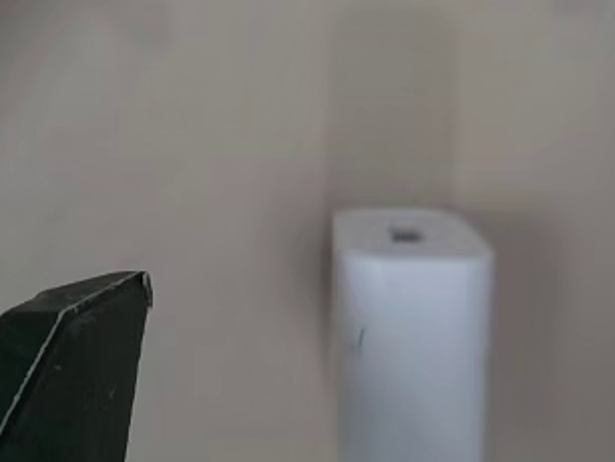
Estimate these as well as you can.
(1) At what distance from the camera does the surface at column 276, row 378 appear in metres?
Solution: 0.154
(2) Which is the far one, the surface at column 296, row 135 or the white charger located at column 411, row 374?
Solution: surface at column 296, row 135
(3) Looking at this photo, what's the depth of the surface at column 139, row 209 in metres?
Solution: 0.148
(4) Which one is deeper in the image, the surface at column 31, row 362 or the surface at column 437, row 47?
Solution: surface at column 437, row 47
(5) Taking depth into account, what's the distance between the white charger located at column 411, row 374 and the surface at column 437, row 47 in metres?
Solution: 0.062
